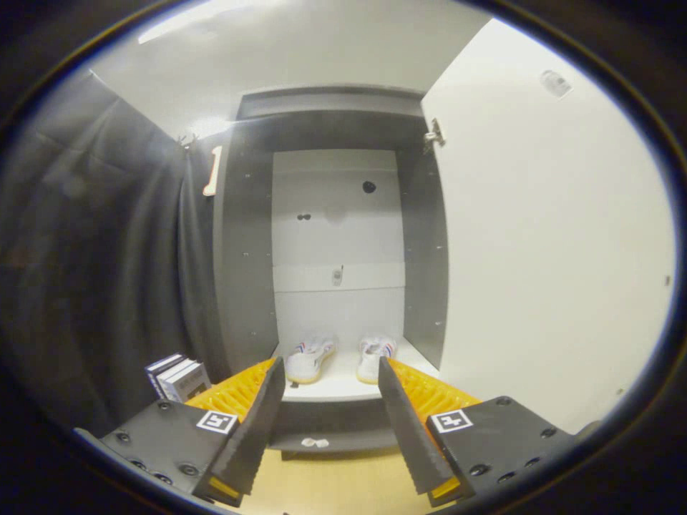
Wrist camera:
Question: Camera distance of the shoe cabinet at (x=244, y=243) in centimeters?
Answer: 39.5 cm.

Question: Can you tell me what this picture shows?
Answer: A wide-angle view over a gripper with black and orange fingers shows a grey cabinet holding a pair of white shoes, with a dark curtain on the left.

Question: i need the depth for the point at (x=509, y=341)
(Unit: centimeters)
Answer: 20.1 cm.

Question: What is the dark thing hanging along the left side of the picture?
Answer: It is a dark fabric curtain.

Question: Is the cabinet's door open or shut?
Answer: The cabinet's door is open.

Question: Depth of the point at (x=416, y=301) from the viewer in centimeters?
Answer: 53.1 cm.

